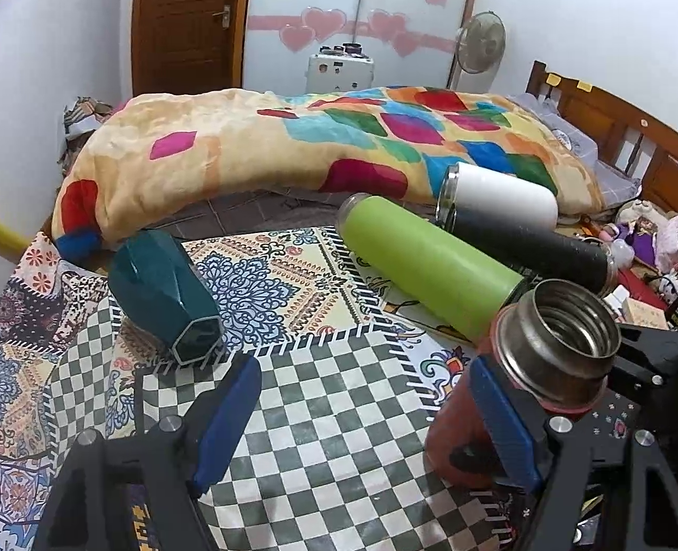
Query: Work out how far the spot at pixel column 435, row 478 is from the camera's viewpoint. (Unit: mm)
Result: Depth: 159 mm.
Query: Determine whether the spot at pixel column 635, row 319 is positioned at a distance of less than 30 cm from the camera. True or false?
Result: False.
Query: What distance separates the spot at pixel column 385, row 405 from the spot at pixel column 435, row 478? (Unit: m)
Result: roughly 0.060 m
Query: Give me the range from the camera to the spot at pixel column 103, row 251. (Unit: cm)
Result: Estimated at 52.0 cm.
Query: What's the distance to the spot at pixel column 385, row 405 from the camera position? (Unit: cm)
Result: Its depth is about 20.0 cm.
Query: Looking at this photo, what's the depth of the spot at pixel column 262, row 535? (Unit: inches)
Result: It's about 5.1 in away.
